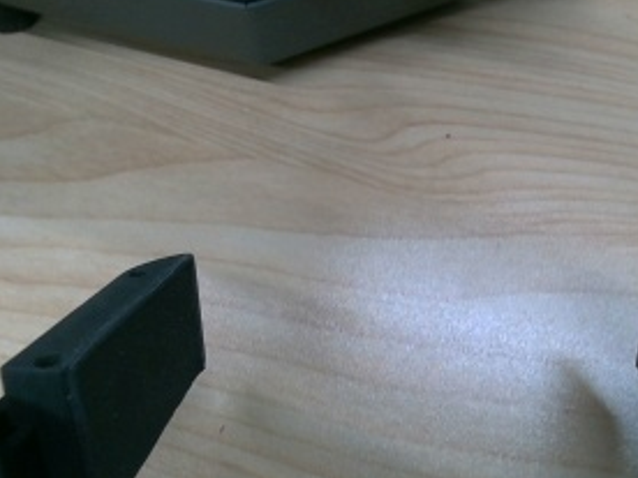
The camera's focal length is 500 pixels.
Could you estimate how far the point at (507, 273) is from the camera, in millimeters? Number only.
123
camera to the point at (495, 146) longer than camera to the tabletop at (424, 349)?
yes
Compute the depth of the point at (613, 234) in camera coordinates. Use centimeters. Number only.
12.6
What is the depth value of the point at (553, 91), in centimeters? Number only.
15.4
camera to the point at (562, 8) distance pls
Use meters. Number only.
0.177
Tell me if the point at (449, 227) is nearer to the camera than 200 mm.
yes
